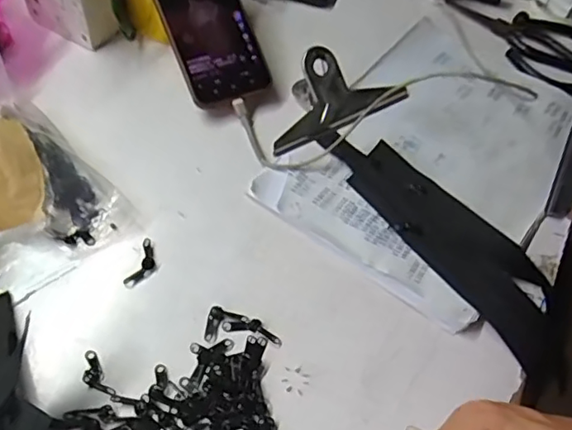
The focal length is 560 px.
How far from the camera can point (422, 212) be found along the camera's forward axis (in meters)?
0.460

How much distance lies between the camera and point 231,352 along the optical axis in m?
0.385

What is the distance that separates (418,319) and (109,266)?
0.786 feet

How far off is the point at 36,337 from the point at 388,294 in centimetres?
25.7

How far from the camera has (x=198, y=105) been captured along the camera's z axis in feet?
1.718

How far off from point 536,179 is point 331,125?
0.188m

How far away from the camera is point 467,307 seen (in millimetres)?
409

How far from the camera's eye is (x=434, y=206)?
463 millimetres

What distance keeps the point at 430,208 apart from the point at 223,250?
0.172 m

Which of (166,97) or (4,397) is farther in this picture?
(166,97)

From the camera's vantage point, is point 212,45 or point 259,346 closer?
point 259,346

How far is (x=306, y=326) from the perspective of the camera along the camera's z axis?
40.6 centimetres

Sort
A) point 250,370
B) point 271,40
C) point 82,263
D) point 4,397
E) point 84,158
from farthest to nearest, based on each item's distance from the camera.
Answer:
point 271,40
point 84,158
point 82,263
point 250,370
point 4,397

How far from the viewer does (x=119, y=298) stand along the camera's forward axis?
1.354 feet

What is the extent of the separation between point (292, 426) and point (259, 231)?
0.535 ft

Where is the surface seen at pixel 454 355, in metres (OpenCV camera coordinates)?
(0.123, 0.104, 0.396)

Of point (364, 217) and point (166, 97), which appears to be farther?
point (166, 97)

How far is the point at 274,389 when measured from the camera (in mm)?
373

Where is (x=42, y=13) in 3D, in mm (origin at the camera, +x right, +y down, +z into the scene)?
(-242, -195, 594)

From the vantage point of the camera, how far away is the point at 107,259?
1.426 feet

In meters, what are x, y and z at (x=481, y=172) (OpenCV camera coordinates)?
(0.175, -0.036, 0.506)

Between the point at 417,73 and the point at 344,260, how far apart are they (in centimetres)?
25.4

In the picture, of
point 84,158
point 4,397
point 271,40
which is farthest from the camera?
point 271,40
